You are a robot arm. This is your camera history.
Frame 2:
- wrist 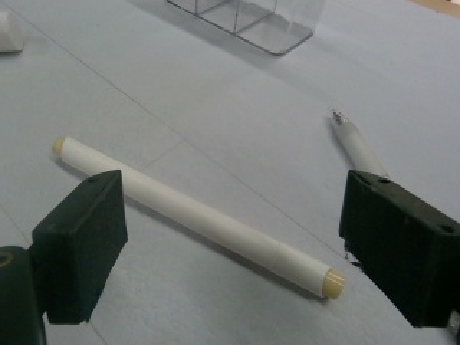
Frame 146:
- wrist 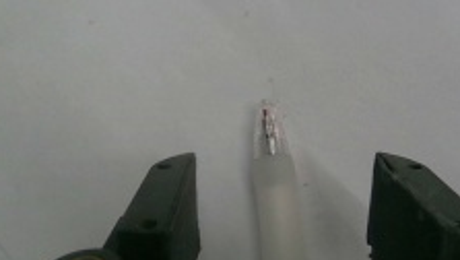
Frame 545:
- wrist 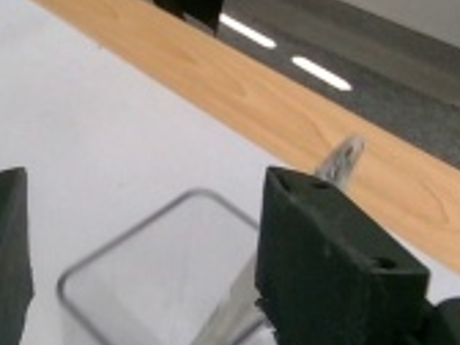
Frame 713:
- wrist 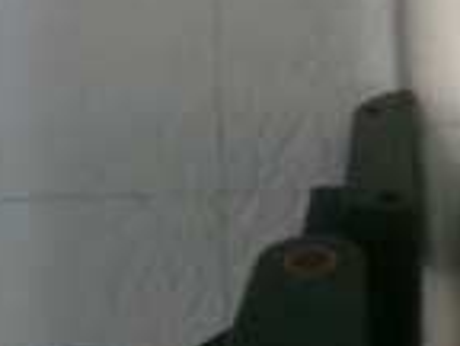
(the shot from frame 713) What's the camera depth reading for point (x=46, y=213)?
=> 5 inches.
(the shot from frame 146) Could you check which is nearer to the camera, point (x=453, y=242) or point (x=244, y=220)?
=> Point (x=453, y=242).
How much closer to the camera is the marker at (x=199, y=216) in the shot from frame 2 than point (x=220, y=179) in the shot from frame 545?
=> 8 inches.
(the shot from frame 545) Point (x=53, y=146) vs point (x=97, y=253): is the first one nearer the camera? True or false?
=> False.
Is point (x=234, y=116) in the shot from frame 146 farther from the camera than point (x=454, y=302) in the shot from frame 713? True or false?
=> True.
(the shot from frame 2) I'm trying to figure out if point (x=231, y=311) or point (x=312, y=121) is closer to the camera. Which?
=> Point (x=231, y=311).
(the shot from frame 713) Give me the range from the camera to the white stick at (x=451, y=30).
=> 3 inches.
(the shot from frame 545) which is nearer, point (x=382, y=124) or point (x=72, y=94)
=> Point (x=72, y=94).
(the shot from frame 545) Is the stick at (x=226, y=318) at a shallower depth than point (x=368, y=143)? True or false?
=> True.
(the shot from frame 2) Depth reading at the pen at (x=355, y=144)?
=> 7 inches.
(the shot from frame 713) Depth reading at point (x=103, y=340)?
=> 5 inches.
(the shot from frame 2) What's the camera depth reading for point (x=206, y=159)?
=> 7 inches.
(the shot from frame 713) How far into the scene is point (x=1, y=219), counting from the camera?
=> 5 inches.
